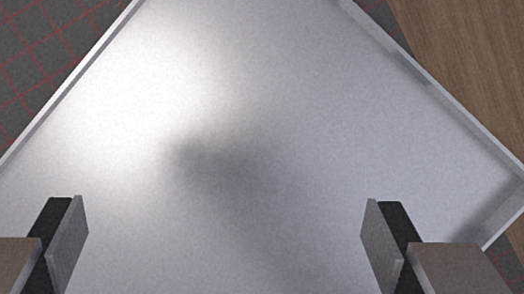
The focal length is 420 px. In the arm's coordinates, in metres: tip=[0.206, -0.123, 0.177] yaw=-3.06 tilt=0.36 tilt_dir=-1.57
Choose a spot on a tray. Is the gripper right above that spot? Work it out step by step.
Tray: pixel (243, 142)
Going straight down, the gripper lands at: (219, 146)
Offset right in the picture ≈ 0.015 m
Offset up in the picture ≈ 0.003 m
Picture right, in the arm's axes = (cos(yaw), sin(yaw)) = (cos(-3.06), sin(-3.06)) = (-0.997, -0.082)
Picture up, in the arm's axes = (-sin(yaw), cos(yaw)) = (0.082, -0.997)
Move = offset right · picture right + offset up · picture up = 0.015 · (-0.997, -0.082) + 0.003 · (0.082, -0.997) = (-0.015, -0.004) m
Goal = tip + move = (0.206, -0.123) + (-0.015, -0.004) = (0.191, -0.127) m
Length of the move = √((-0.015)² + (-0.004)²) = 0.016 m
Lined up (within 0.02 m)? 0.016 < 0.02, so yes
